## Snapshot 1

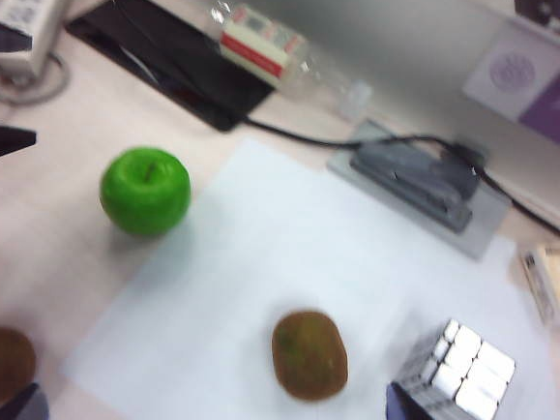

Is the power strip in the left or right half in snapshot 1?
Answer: Left.
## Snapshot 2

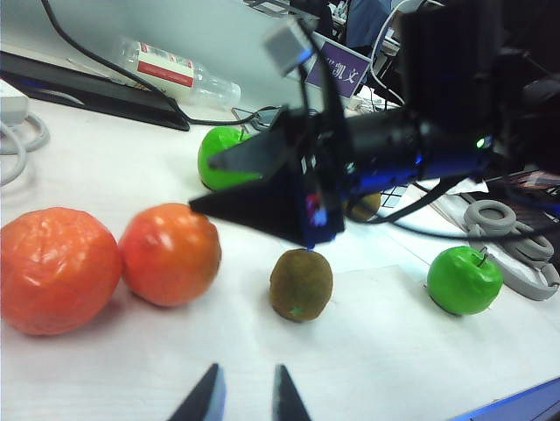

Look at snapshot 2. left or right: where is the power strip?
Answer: Left.
